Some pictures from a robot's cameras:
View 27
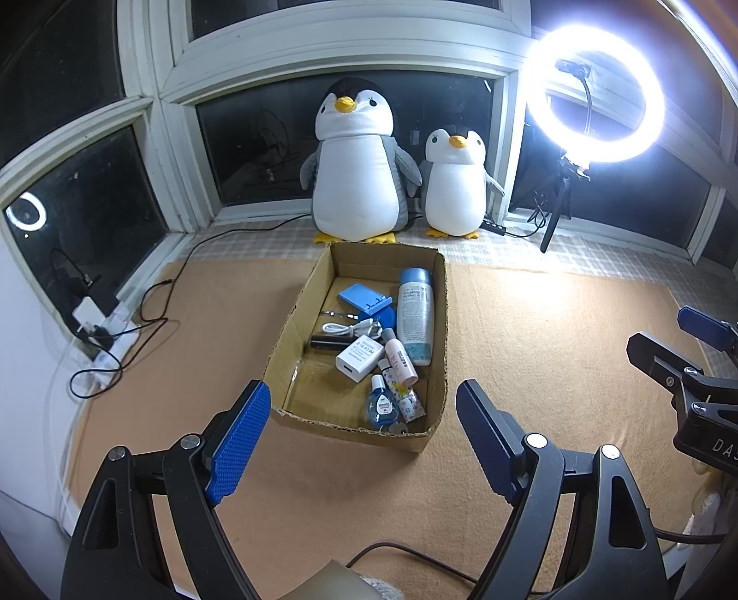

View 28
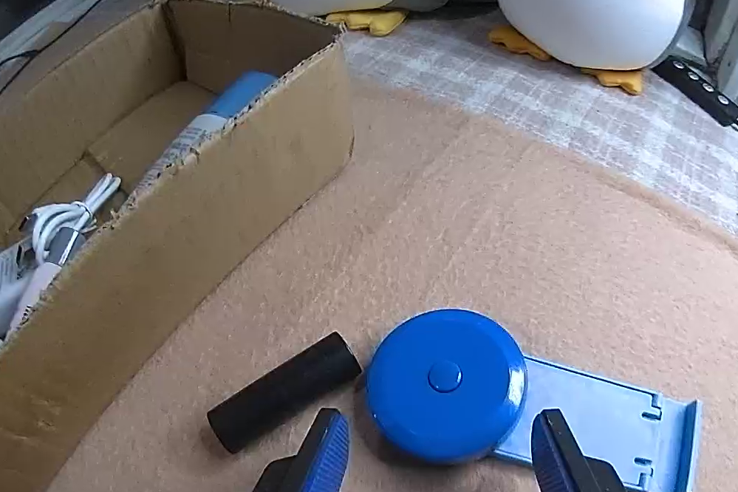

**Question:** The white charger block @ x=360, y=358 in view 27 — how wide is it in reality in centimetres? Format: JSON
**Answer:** {"answer_cm": 5.2}

